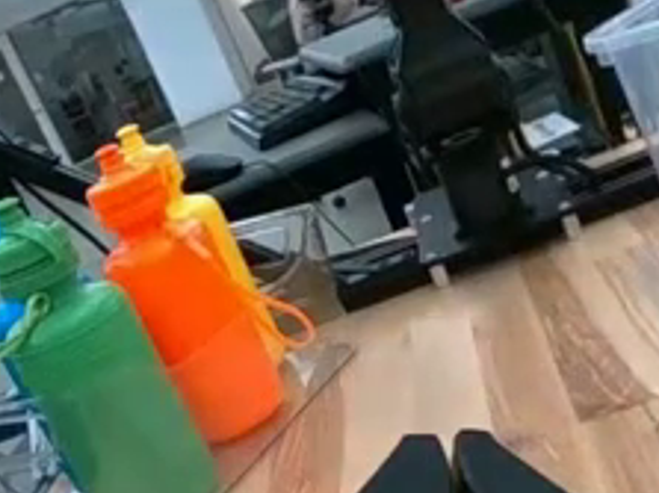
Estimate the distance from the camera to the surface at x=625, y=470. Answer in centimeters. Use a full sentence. Looking through the camera, the surface at x=625, y=470 is about 42.4 cm away.
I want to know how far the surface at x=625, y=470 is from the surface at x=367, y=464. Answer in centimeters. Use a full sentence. The distance from the surface at x=625, y=470 to the surface at x=367, y=464 is 15.3 cm.
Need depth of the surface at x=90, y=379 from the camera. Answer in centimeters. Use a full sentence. The camera is separated from the surface at x=90, y=379 by 50.8 cm.
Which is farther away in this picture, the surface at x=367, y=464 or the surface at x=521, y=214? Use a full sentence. From the camera's viewpoint, the farther of the surface at x=367, y=464 and the surface at x=521, y=214 is the surface at x=521, y=214.
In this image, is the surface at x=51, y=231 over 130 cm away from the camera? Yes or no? No
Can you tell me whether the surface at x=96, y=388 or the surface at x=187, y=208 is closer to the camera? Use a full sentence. Of the surface at x=96, y=388 and the surface at x=187, y=208, the one in front from the camera's view is the surface at x=96, y=388.
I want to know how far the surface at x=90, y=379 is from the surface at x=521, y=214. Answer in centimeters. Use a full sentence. As the crow flies, the surface at x=90, y=379 to the surface at x=521, y=214 is 38.0 cm.
